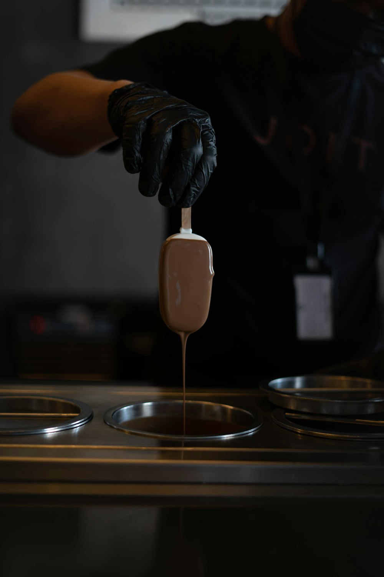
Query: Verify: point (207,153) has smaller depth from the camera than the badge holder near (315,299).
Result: Yes.
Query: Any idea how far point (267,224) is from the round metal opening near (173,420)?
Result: Around 51.1 centimeters.
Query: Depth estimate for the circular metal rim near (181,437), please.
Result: Around 96.9 centimeters.
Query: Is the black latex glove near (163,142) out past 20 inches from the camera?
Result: Yes.
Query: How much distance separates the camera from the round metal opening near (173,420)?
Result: Around 111.6 centimeters.
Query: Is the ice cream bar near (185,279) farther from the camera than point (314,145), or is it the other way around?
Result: Point (314,145).
